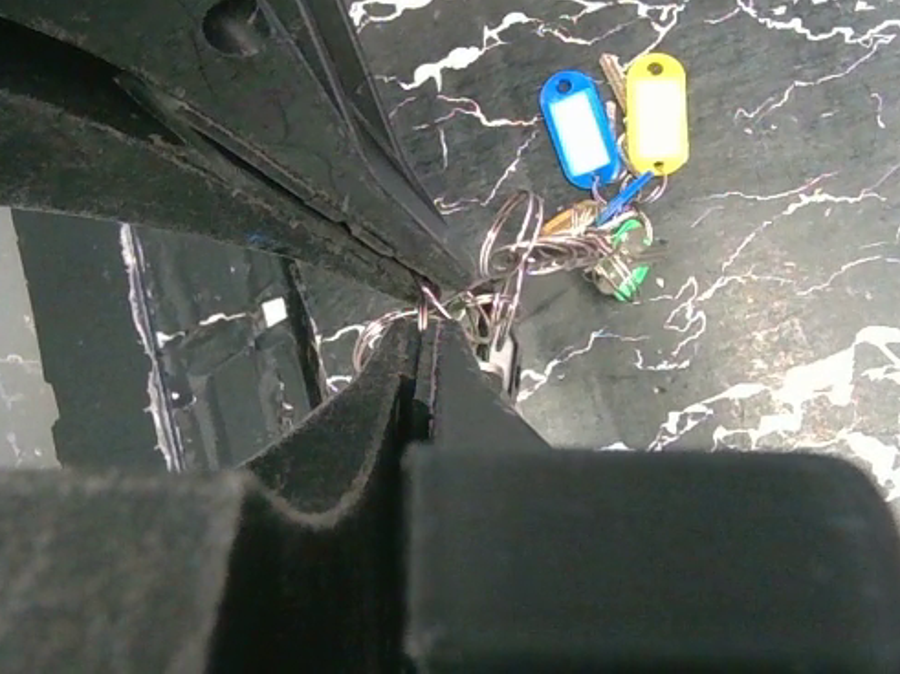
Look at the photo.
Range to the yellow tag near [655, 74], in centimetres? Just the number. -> 29.6
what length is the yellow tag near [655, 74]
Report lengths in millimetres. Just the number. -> 46
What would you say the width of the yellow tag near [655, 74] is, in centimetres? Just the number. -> 2.2
